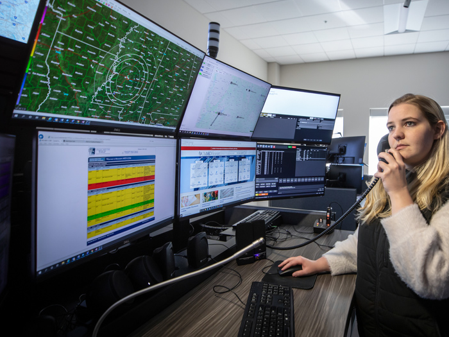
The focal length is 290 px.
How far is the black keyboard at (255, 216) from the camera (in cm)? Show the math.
Opposite edges: (231, 226), (279, 212)
Real size ≈ 30.5 cm
Size in pixels = √((279 − 231)² + (226 − 212)²) = 50 px
Depth = focal length × real size / size in pixels = 290 × 30.5 / 50 = 176.9 cm
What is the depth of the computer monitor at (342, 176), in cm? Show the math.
Opposite edges: (326, 179), (362, 179)
Real size ≈ 33.4 cm
Size in pixels = 362 − 326 = 36 px
Depth = focal length × real size / size in pixels = 290 × 33.4 / 36 = 269.1 cm
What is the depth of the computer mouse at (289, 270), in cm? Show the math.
Opposite edges: (277, 271), (301, 269)
Real size ≈ 9.6 cm
Size in pixels = √((301 − 277)² + (271 − 269)²) = 24 px
Depth = focal length × real size / size in pixels = 290 × 9.6 / 24 = 116.0 cm
